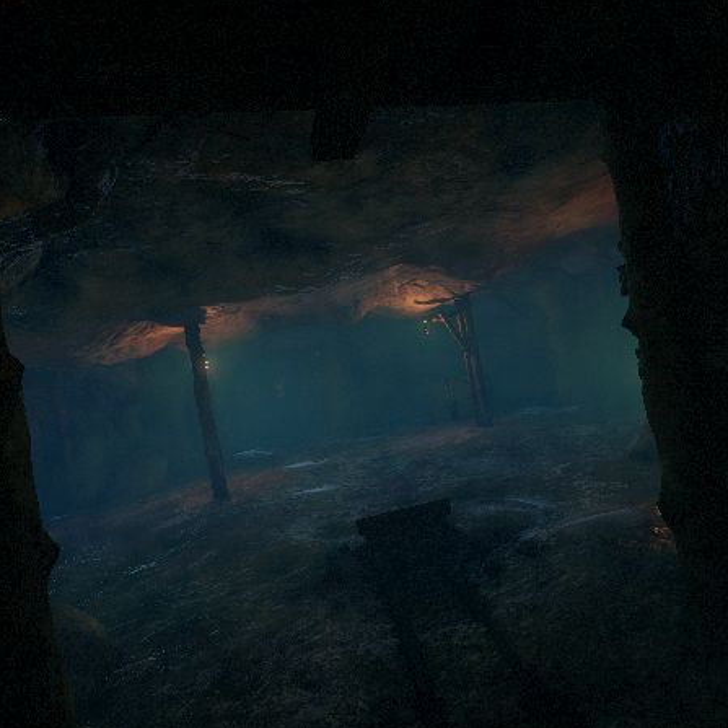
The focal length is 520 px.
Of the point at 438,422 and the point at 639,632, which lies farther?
the point at 438,422

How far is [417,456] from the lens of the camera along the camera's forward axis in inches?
582

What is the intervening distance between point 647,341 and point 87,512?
1673cm

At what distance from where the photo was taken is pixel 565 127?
608cm

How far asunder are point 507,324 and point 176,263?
1801cm

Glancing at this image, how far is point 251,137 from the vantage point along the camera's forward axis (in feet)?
16.0

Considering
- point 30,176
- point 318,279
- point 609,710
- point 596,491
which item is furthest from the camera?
point 318,279

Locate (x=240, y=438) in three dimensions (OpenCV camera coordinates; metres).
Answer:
(-6.66, 4.08, 29.43)

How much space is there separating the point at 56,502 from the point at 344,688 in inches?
619

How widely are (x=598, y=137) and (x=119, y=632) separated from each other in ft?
27.8

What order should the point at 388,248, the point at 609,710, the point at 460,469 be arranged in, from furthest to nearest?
the point at 460,469
the point at 388,248
the point at 609,710

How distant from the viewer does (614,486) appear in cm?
812

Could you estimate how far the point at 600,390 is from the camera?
1840cm

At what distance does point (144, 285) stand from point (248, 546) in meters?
4.74

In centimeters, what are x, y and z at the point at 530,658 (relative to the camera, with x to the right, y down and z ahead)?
(133, 234, 405)

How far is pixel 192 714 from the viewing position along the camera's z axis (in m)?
4.42

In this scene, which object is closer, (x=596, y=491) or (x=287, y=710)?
(x=287, y=710)

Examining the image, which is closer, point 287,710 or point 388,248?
point 287,710

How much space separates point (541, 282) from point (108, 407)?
648 inches

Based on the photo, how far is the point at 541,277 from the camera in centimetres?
1857

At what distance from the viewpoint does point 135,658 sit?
5.78m

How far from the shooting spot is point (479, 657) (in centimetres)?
424

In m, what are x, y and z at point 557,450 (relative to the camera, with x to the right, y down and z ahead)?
(4.53, 2.01, 11.77)
